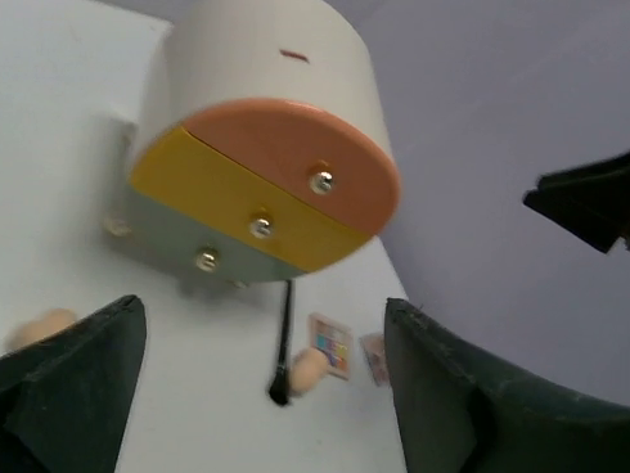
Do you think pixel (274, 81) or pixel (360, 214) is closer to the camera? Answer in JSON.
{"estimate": "pixel (274, 81)"}

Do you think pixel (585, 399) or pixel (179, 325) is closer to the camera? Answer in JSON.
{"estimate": "pixel (585, 399)"}

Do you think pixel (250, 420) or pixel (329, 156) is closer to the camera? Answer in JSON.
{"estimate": "pixel (329, 156)"}

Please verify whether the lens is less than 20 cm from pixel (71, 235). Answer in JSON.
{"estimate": false}

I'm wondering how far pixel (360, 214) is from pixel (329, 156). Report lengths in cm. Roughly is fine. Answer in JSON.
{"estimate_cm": 8}

